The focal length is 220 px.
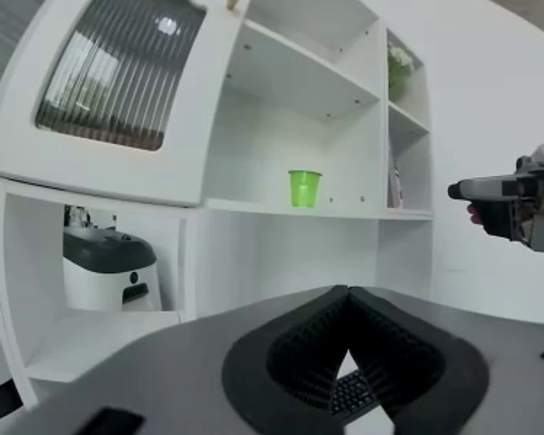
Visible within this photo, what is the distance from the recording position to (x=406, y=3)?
699 millimetres

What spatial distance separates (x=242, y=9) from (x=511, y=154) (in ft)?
3.59

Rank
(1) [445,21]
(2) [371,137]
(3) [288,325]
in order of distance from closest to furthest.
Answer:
(3) [288,325]
(2) [371,137]
(1) [445,21]

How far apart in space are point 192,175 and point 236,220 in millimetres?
850

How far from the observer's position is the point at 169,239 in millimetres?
1347

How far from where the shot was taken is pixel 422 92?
23.64 inches

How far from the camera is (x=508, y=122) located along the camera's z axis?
52.7 centimetres

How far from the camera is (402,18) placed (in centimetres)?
71.3

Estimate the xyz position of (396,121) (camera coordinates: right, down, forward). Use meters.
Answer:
(0.381, -0.302, 0.568)

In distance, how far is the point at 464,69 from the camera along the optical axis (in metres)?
0.60

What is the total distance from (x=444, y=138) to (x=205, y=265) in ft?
4.34

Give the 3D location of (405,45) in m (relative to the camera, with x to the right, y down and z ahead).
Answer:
(0.423, -0.593, 0.512)

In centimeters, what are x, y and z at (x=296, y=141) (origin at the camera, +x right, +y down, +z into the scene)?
(6.6, -23.0, 64.6)

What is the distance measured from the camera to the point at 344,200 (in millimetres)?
599

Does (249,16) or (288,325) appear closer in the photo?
(288,325)

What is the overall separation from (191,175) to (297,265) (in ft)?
2.66

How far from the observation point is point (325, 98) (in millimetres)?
526

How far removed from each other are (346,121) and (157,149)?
0.53m

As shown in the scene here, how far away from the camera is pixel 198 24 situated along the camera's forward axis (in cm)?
27.5

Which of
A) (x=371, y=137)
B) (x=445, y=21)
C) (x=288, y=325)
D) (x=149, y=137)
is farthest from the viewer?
(x=445, y=21)

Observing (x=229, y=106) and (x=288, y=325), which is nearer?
(x=288, y=325)

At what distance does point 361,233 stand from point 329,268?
215 mm

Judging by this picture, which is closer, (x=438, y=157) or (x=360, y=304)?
(x=360, y=304)
